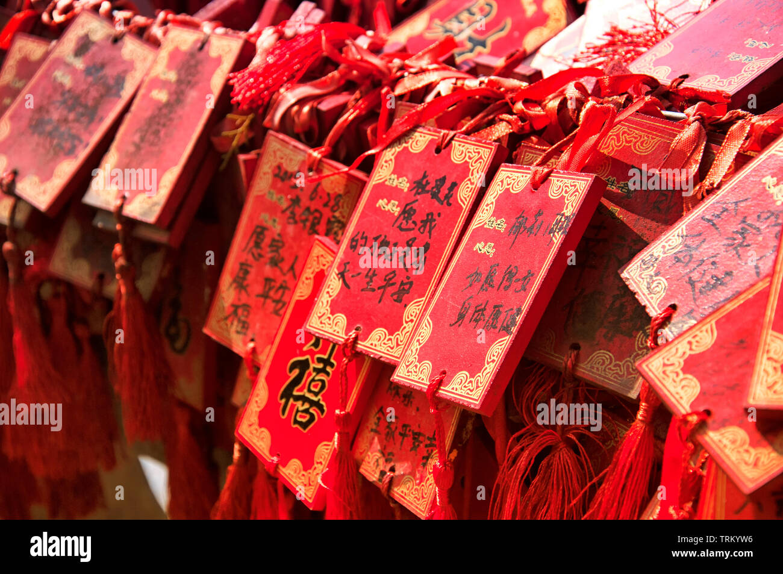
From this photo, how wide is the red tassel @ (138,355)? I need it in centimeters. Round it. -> 2
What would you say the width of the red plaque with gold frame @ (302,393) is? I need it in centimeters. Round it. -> 5
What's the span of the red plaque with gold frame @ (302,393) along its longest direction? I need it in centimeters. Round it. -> 11
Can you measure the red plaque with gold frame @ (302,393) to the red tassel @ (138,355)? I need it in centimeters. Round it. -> 11
